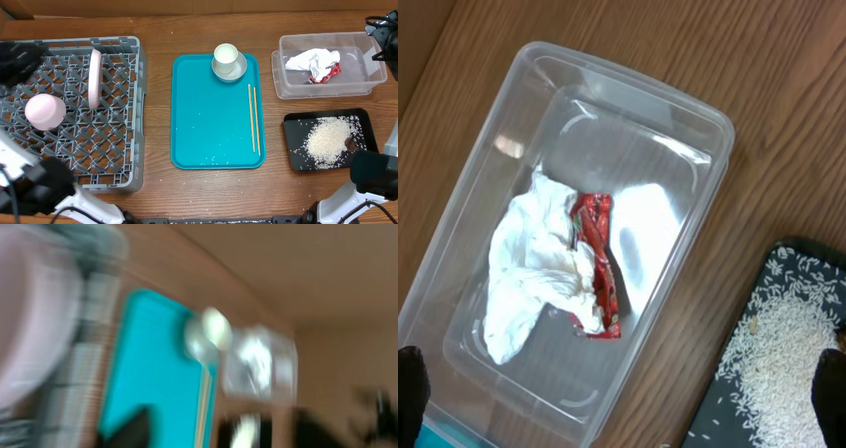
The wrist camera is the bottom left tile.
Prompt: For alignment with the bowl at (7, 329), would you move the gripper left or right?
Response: left

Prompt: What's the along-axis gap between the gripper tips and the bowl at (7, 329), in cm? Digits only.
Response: 14

